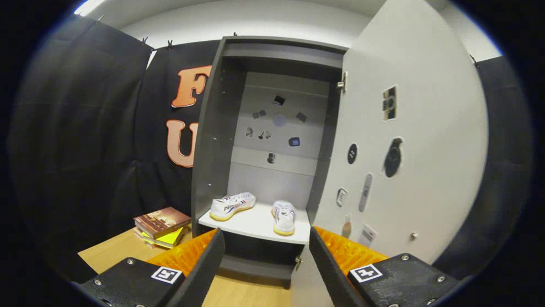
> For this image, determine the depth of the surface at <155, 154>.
93.8 cm.
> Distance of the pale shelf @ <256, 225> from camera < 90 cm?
Yes.
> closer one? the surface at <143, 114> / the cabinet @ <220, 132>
The cabinet @ <220, 132>.
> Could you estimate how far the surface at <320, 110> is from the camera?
67.5 cm.
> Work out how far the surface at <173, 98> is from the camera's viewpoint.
90.8 cm.
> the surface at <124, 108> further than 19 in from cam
Yes.
